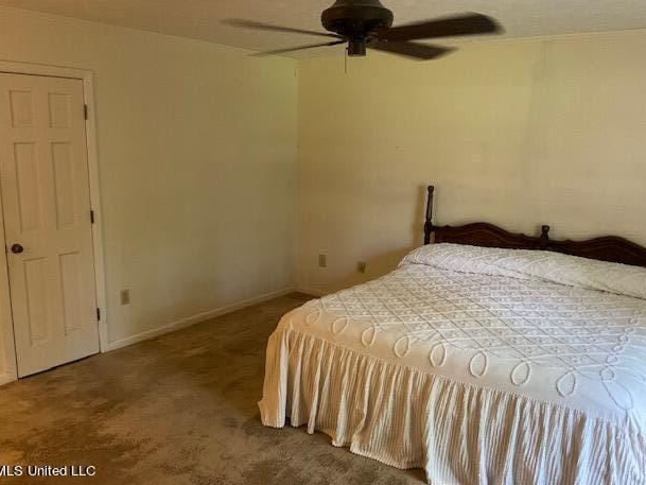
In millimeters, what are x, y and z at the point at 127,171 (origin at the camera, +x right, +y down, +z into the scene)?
(-1493, -544, 4069)

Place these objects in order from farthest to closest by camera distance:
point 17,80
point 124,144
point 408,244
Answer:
point 408,244
point 124,144
point 17,80

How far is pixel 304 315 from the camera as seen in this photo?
300cm

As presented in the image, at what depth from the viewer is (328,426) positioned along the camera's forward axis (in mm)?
2919

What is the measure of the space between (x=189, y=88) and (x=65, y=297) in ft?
6.29

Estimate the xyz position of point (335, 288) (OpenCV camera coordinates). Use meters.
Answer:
(0.13, 0.46, 5.41)

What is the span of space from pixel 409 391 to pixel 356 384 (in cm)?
30

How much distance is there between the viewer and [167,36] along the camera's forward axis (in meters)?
4.16

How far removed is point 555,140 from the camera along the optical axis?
397 centimetres

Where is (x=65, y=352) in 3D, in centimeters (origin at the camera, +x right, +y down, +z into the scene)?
(-185, 79, 382)

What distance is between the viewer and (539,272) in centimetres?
366

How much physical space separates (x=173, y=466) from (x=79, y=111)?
247 centimetres

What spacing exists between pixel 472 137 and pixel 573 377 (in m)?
2.56

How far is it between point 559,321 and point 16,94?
11.6 feet

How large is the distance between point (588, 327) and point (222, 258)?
3.16 metres

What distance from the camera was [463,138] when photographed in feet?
14.4

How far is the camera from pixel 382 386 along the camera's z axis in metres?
2.64

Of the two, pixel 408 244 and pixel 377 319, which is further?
pixel 408 244

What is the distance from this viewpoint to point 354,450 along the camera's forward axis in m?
2.74

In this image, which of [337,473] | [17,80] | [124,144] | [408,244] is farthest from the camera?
[408,244]

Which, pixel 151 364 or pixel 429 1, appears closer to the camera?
pixel 429 1

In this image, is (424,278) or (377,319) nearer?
(377,319)

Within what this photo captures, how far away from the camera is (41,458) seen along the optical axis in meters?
2.71
